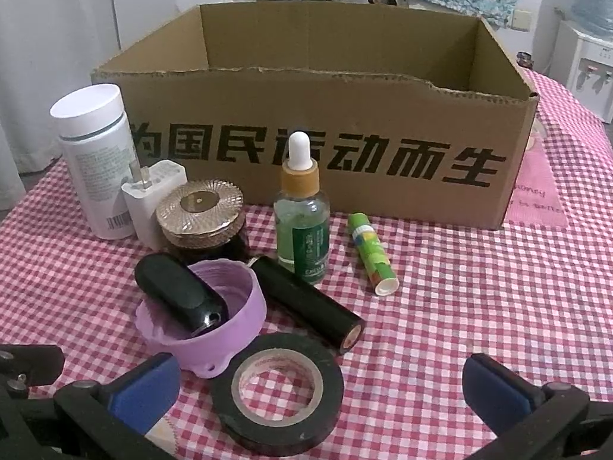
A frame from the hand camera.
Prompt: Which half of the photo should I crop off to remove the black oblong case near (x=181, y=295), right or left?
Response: Left.

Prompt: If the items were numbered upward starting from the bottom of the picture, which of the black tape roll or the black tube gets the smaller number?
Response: The black tape roll.

